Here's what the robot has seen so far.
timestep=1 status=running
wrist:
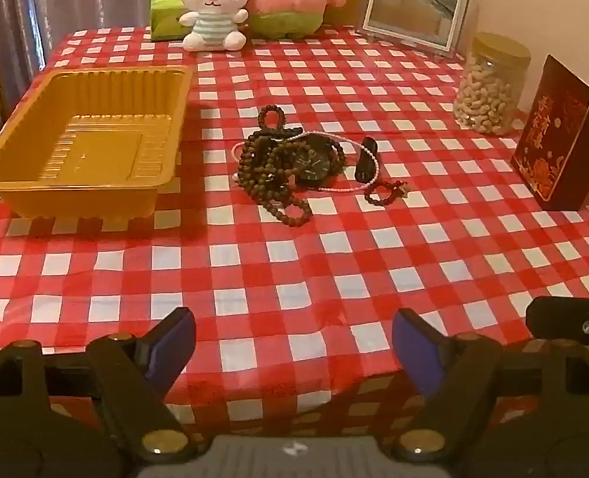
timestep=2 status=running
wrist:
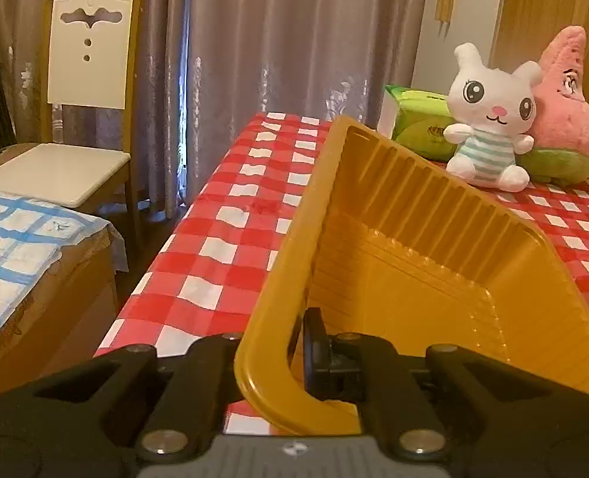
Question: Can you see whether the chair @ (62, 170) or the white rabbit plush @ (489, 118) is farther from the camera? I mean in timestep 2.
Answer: the chair

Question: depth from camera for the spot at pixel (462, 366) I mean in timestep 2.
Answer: approximately 0.087 m

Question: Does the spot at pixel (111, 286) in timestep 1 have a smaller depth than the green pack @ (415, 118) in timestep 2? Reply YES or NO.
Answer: YES

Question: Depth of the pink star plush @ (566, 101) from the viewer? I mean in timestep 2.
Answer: approximately 0.522 m

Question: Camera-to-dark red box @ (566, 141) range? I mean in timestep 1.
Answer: approximately 0.436 m

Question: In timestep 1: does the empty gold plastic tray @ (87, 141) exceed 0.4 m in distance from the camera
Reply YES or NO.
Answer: YES

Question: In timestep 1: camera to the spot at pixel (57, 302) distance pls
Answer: approximately 0.346 m

